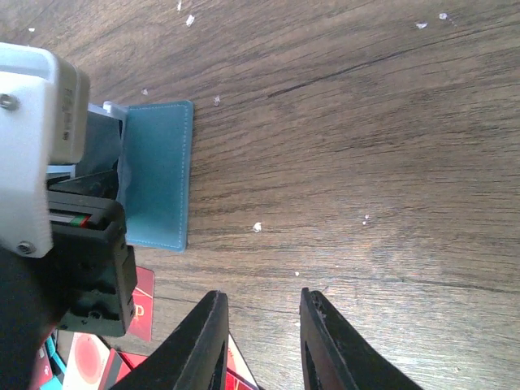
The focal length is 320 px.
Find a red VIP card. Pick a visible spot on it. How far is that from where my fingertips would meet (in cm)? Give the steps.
Where the fingertips would meet: at (263, 309), depth ≈ 9.5 cm
Red VIP card: at (140, 328), depth ≈ 24.2 cm
Forward = object depth - fingertip depth = 24.2 - 9.5 = 14.7 cm
Right of the fingertips ≈ -9.3 cm
Down from the fingertips ≈ 6.8 cm
Distance = √(forward² + right² + down²) = √(14.7² + (-9.3)² + 6.8²) = 18.7 cm
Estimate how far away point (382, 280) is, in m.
0.148
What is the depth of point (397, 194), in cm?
14.5
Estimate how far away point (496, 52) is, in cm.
12.6
